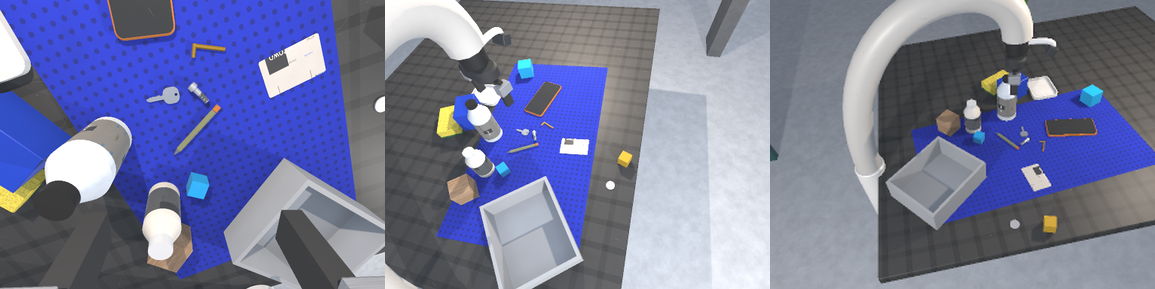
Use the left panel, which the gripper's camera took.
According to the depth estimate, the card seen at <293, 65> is 28.9 centimeters from the camera.
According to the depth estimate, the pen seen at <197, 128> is 30.4 centimeters from the camera.
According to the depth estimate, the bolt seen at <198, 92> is 28.2 centimeters from the camera.
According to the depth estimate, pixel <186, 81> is 28.5 centimeters from the camera.
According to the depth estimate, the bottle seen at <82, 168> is 18.5 centimeters from the camera.
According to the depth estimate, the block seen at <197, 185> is 31.7 centimeters from the camera.
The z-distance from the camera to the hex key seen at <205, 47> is 26.7 centimeters.
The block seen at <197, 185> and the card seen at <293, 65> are 21.9 centimeters apart.
